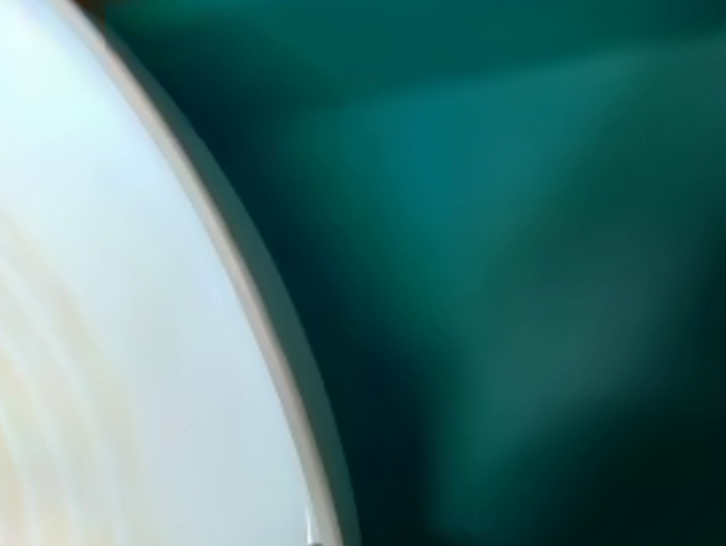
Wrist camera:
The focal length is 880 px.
[INFO] the spot at column 182, row 260 distance from the spot at column 452, row 77 (mm): 40
[INFO] camera-to-spot at column 290, row 20 distance (mm): 106
[INFO] depth reading for the spot at column 147, row 444 (mm): 116
[INFO] depth reading for the spot at column 98, row 212 (mm): 113
[INFO] measured distance the spot at column 290, row 20 to the spot at column 147, row 444 (mm): 58
[INFO] lens-to-spot at column 452, row 77 distance (mm): 107
[INFO] the spot at column 230, row 514 depth from viewpoint (mm): 110
